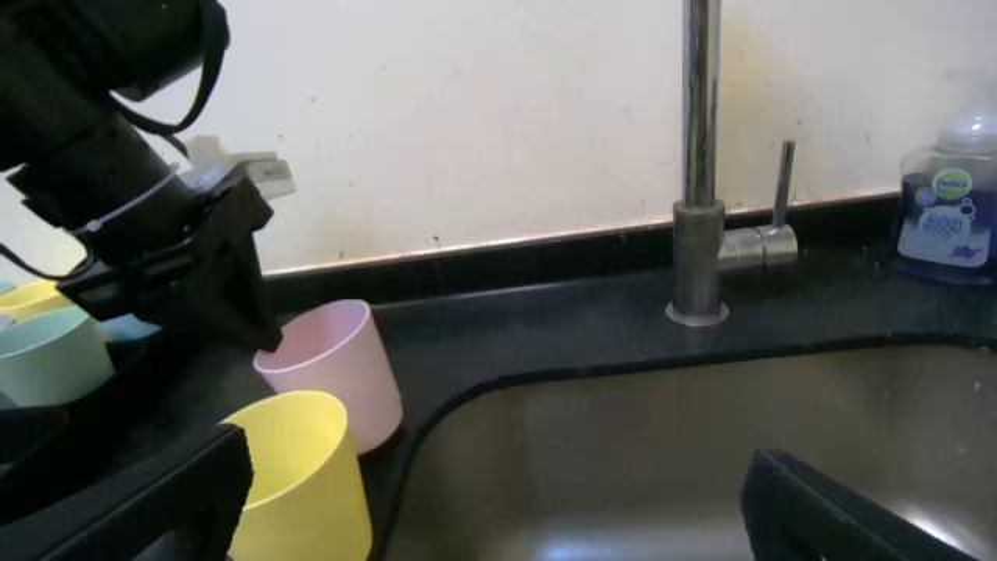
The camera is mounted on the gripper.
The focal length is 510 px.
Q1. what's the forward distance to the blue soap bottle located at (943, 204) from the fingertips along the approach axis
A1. Still 30.0 cm.

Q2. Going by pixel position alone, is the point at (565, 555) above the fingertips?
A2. No.

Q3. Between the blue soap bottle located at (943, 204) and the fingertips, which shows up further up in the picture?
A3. The blue soap bottle located at (943, 204) is further up in the picture.

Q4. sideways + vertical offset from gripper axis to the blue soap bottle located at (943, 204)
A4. It's 33.0 cm right and 5.0 cm down.

